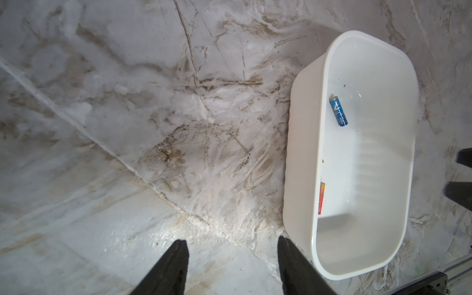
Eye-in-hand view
1. Can you tell me the distance from the gripper's fingers to the shallow white plastic storage box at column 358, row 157? In cm, please. Just the number.
26.4
2. How far are the pincers' tips from the scuffed blue battery? In cm, please. Just the number.
23.8
